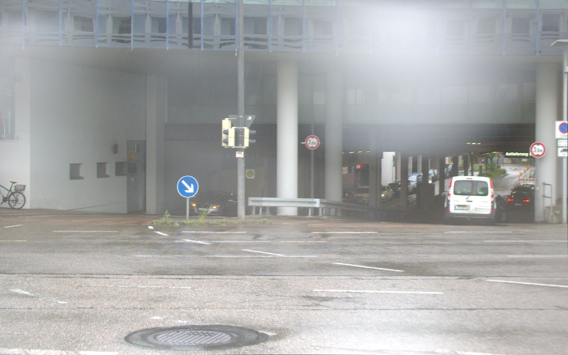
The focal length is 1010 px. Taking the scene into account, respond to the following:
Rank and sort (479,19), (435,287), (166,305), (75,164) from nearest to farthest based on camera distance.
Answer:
(166,305) → (435,287) → (479,19) → (75,164)

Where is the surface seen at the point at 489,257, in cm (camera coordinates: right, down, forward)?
(321, 129, 1568)

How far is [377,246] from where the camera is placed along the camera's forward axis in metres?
17.9

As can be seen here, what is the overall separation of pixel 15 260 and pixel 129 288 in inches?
164

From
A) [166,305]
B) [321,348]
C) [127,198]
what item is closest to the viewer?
[321,348]

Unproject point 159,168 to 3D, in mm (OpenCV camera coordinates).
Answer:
(-5886, -247, 48592)

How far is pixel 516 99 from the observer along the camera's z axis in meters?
44.7

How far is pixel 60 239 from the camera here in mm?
20063

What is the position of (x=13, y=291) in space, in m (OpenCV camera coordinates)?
(-3.12, 1.36, 11.80)

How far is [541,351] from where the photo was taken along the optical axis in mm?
8167

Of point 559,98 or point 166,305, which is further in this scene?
point 559,98

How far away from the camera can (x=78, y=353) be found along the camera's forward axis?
8.09 m

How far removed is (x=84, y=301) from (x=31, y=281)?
207 cm

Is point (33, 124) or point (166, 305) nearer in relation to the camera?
point (166, 305)

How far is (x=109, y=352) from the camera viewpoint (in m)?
8.17

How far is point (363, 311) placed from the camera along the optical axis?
33.7 feet

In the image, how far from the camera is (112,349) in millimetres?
8198

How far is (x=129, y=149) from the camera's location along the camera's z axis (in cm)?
4606

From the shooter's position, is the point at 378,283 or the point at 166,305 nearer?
the point at 166,305

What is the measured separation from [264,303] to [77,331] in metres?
2.24

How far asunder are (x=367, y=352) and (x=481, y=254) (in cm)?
856

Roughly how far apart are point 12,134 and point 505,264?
2481 cm

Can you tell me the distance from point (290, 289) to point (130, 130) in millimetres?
34996
